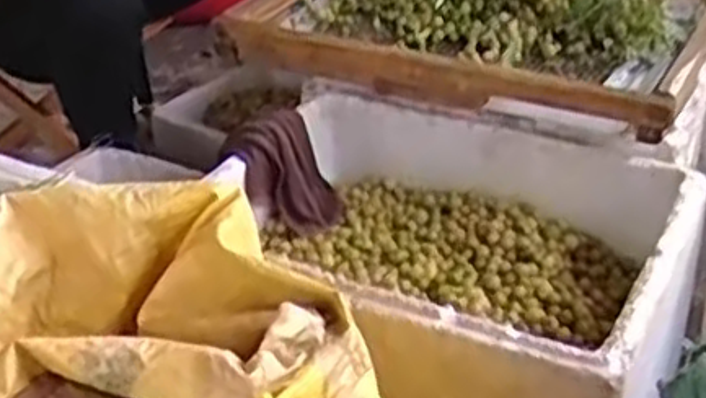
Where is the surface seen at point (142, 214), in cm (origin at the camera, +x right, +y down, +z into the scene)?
(-17.1, 1.2, 84.4)

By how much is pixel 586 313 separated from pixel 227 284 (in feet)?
1.38

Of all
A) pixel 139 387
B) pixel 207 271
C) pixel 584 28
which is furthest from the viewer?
pixel 584 28

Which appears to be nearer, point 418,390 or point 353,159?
point 418,390

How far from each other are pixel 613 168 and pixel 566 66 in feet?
0.58

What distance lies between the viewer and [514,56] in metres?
1.27

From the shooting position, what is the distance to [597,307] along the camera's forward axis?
106.1 centimetres

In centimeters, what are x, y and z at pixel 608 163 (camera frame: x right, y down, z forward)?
(29.6, -4.0, 116.0)

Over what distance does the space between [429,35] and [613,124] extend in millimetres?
303

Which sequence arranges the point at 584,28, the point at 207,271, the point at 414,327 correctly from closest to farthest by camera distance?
the point at 207,271 → the point at 414,327 → the point at 584,28

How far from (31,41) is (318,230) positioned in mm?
564

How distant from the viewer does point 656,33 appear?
1.30m

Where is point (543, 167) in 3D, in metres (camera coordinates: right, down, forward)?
(0.227, -0.038, 1.201)

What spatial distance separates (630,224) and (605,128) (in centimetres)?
11.8

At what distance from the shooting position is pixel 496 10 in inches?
53.28

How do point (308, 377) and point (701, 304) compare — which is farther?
point (701, 304)

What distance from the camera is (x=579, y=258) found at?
115.0cm

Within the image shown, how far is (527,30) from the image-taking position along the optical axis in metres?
1.33

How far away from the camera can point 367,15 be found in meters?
1.39

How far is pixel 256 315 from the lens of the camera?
758 mm

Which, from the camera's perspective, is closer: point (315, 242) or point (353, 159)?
point (315, 242)

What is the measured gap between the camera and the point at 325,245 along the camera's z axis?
1.15 meters

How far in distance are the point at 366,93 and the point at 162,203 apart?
47.2 cm
